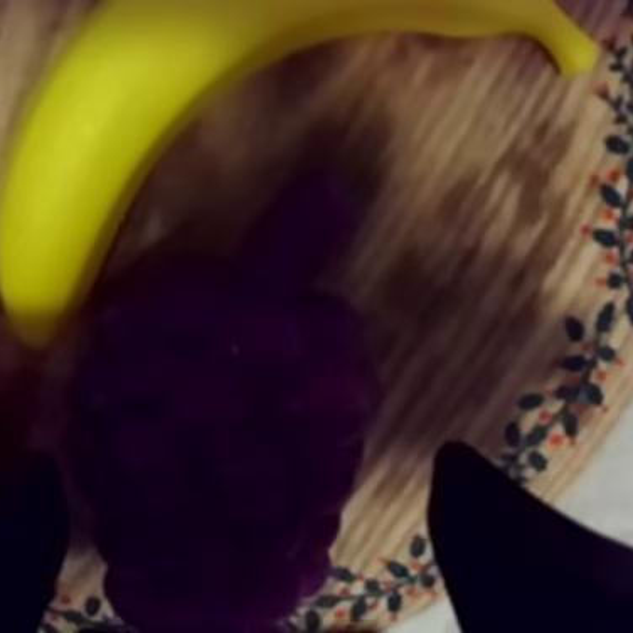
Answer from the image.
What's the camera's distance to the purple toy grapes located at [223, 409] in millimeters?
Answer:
115
